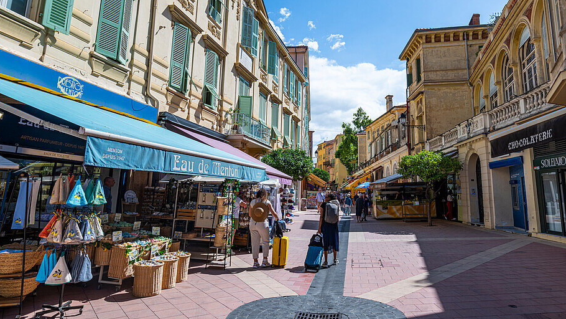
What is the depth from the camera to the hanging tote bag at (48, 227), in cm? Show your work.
Opposite edges: (58, 214), (40, 237)
Actual span parallel to the image plane ≈ 39.5 cm
Span in the image = √((58 - 40)² + (237 - 214)²) = 29 px
Focal length ≈ 360 px
Depth = focal length × actual span / span in the image = 360 × 39.5 / 29 = 490.3 cm
